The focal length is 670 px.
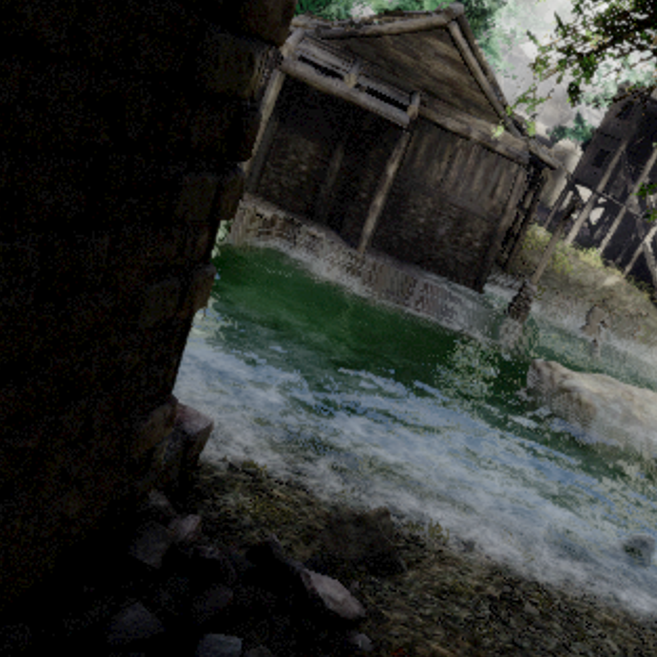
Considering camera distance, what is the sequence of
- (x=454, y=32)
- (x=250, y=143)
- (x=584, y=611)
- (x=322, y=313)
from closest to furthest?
(x=250, y=143), (x=584, y=611), (x=322, y=313), (x=454, y=32)

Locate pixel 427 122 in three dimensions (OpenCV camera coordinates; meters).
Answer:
(3.90, -7.66, 27.03)

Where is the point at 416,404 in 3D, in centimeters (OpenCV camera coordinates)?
(236, 202, 1793)

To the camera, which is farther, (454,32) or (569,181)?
(569,181)

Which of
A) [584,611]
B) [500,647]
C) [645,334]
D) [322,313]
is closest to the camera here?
[500,647]

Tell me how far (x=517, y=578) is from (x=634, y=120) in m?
35.1

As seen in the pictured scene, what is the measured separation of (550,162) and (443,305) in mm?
10549

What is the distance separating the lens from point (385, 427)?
51.5 ft

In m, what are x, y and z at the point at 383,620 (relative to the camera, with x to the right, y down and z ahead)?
(0.60, 3.37, 7.41)

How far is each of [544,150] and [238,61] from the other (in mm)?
30147

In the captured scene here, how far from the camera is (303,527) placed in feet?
30.9

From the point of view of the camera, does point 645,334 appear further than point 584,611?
Yes

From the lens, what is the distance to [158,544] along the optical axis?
20.8 ft

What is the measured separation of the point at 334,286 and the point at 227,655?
20.7m

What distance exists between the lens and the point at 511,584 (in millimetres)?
9386

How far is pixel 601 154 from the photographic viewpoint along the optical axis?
131 feet

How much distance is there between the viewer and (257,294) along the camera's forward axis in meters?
22.2

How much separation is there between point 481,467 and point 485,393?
568 centimetres

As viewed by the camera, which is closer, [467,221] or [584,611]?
[584,611]

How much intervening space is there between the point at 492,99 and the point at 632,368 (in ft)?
40.7

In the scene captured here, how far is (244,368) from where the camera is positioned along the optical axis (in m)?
16.5

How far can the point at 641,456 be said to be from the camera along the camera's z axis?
1794 cm

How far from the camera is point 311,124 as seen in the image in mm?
27494
